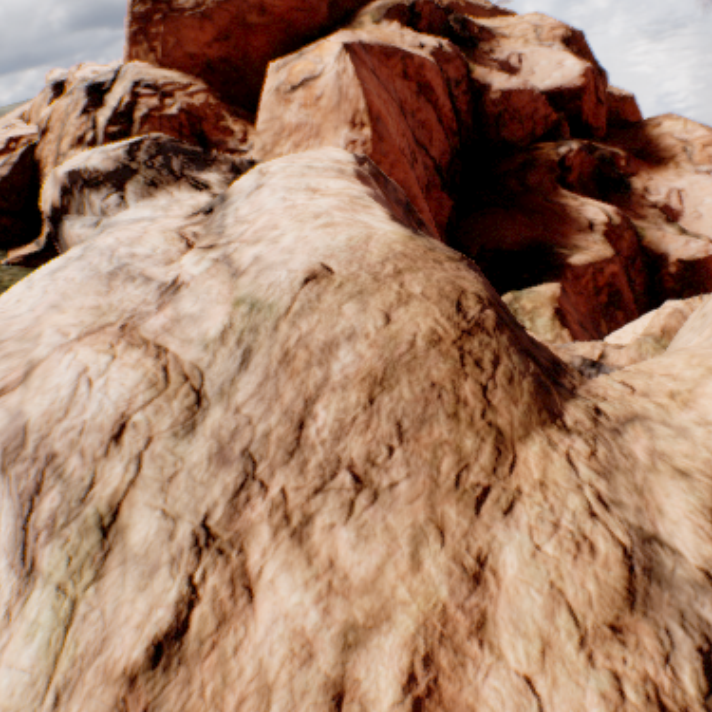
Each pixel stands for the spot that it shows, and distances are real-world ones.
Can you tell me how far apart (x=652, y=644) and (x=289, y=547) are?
715mm

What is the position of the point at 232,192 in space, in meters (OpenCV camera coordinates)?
(-0.55, -0.75, 2.78)

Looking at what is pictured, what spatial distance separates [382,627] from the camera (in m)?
1.20

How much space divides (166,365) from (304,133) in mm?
28670

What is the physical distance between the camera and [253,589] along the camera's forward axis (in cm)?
128

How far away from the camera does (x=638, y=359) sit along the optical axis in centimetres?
514

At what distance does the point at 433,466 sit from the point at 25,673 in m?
0.88

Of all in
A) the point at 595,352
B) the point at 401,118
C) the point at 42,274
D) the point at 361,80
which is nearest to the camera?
the point at 42,274

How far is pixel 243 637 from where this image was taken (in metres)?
1.23

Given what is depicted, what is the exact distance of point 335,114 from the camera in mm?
26988

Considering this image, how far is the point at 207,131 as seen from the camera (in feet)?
114

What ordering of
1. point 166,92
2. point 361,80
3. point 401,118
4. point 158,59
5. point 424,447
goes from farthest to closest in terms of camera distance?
point 158,59, point 166,92, point 401,118, point 361,80, point 424,447

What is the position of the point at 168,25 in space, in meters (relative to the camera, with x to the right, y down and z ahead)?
(-11.10, -19.83, 35.89)

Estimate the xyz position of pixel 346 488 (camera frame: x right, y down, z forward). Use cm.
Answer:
(-1, 28, 139)

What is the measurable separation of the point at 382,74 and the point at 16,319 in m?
31.7

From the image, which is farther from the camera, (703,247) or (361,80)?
(703,247)

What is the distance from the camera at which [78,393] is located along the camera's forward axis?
1699 millimetres

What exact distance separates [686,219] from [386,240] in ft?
132

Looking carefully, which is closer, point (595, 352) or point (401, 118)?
point (595, 352)

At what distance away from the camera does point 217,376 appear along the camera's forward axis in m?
1.72

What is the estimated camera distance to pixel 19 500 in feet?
5.22

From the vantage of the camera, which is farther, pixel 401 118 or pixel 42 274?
pixel 401 118

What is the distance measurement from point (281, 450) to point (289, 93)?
30.7 meters
